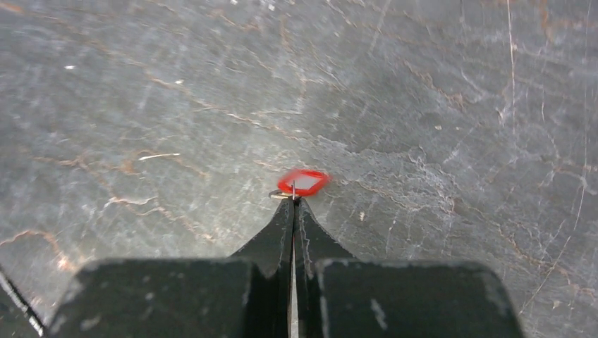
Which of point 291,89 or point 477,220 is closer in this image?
point 477,220

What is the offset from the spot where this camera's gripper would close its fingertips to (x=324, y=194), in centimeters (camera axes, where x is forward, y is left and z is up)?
(5.4, -2.0, 0.0)

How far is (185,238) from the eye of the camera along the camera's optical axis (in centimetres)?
21.9

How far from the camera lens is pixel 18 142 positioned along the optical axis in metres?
0.26

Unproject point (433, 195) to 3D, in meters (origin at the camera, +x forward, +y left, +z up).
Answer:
(0.191, -0.085, -0.016)

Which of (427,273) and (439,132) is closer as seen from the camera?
(427,273)

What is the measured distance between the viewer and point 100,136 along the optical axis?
0.24 m

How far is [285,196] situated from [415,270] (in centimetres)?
17.7

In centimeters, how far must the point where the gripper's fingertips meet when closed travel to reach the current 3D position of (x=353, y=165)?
6.8

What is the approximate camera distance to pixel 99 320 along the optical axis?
0.099 feet

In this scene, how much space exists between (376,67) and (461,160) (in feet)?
0.27

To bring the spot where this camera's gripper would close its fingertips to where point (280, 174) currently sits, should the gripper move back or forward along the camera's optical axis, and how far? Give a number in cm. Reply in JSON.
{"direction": "forward", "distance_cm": 6.1}

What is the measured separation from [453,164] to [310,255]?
149 millimetres

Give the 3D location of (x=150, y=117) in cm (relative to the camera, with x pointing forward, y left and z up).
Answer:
(23.5, 11.4, 4.1)

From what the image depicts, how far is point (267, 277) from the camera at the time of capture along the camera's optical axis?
0.04 m

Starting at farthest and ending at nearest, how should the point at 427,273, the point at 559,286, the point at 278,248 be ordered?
1. the point at 559,286
2. the point at 278,248
3. the point at 427,273

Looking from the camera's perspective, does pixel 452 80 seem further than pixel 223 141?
No

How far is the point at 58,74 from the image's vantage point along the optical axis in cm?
25.6

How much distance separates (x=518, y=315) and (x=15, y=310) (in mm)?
359

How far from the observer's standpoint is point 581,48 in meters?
0.18

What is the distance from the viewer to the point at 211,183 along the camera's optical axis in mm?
220

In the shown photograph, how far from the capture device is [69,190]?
242mm

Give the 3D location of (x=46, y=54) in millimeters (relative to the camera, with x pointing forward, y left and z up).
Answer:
(261, 217, 100)

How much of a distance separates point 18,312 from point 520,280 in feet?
1.18

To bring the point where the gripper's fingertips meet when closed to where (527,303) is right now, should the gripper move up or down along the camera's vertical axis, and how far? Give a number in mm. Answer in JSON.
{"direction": "down", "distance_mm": 61}

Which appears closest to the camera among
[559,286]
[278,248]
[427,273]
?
[427,273]

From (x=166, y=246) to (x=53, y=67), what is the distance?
0.19m
